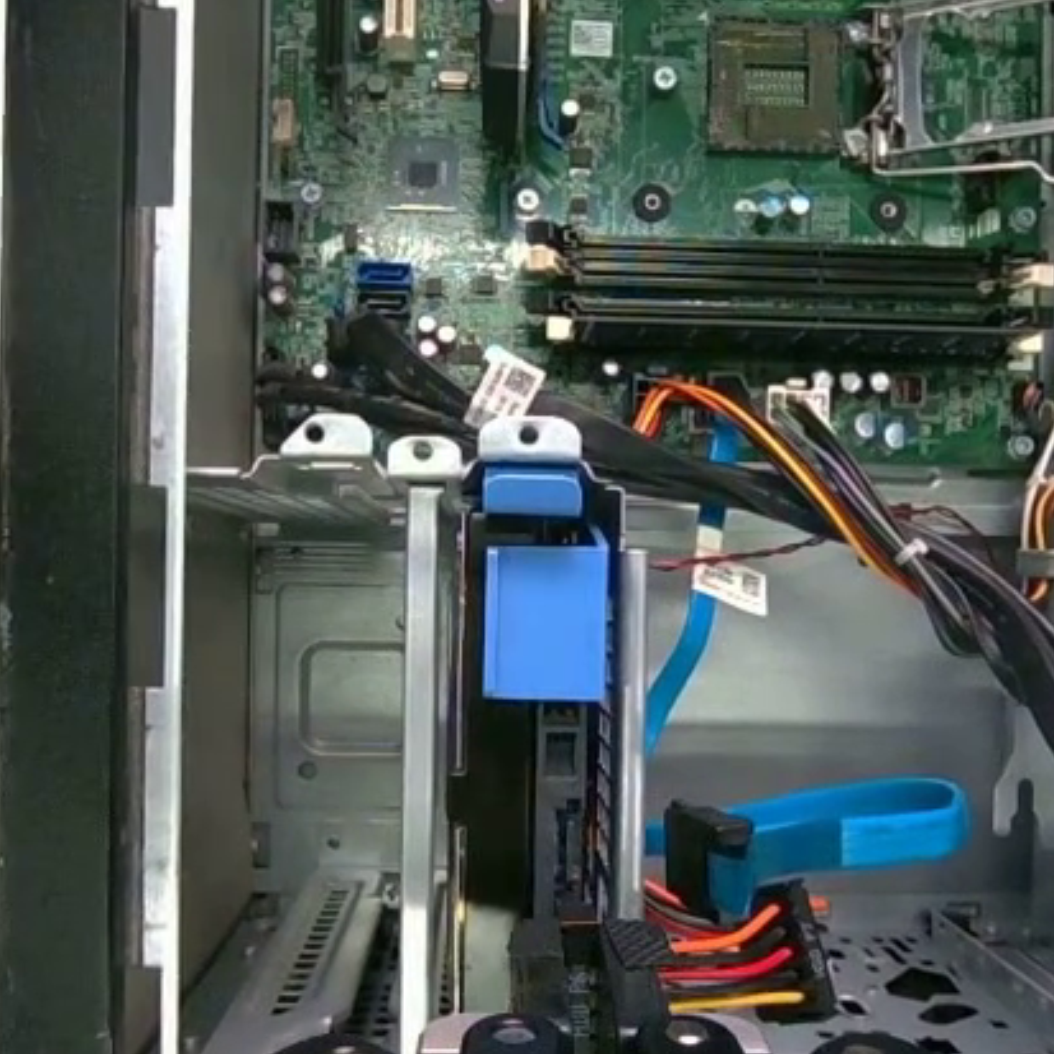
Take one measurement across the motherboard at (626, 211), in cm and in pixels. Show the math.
True size ≈ 24.3 cm
Endpoints: (266, 211), (1039, 211)
Size in the image = 1039 − 266 = 773 px
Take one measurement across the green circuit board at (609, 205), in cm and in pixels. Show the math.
True size ≈ 24.0 cm
Endpoints: (278, 201), (1039, 212)
Size in the image = √((1039 − 278)² + (212 − 201)²) = 761 px
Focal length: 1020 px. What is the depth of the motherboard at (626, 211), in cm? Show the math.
Distance = focal length × true size / size in the image = 1020 × 24.3 / 773 = 32.1 cm
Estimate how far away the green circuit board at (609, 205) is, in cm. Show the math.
Distance = focal length × true size / size in the image = 1020 × 24.0 / 761 = 32.2 cm
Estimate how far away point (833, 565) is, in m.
0.339
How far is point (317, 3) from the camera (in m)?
0.311
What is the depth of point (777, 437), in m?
0.268
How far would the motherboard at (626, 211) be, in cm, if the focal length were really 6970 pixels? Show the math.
Distance = focal length × true size / size in the image = 6970 × 24.3 / 773 = 219.1 cm
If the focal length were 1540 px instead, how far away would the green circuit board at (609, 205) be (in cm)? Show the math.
Distance = focal length × true size / size in the image = 1540 × 24.0 / 761 = 48.6 cm
